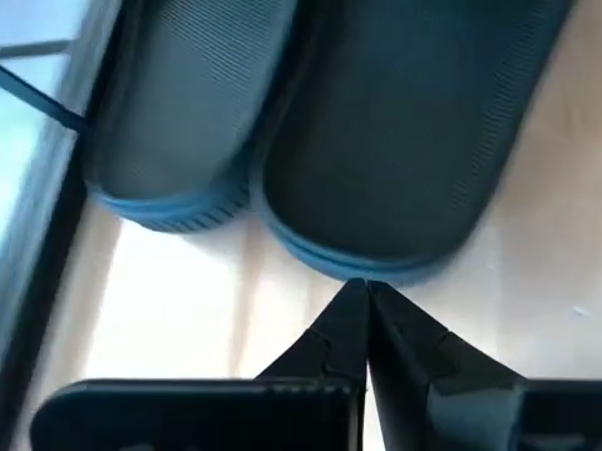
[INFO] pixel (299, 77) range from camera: 153 mm
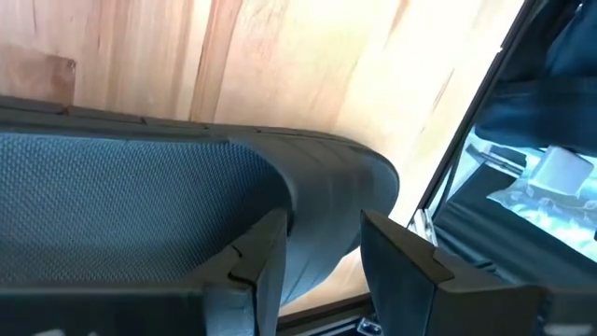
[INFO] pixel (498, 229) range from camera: 1641 mm
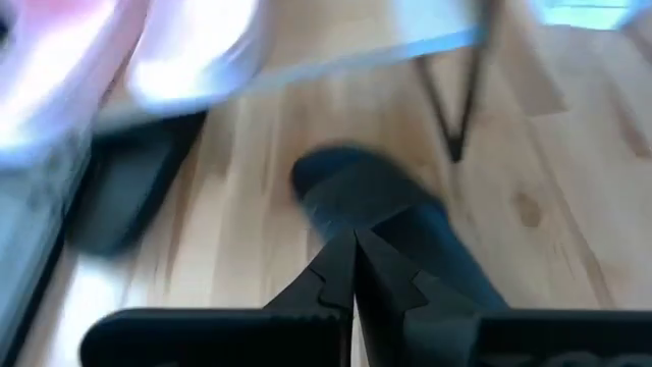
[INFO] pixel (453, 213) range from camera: 292 mm
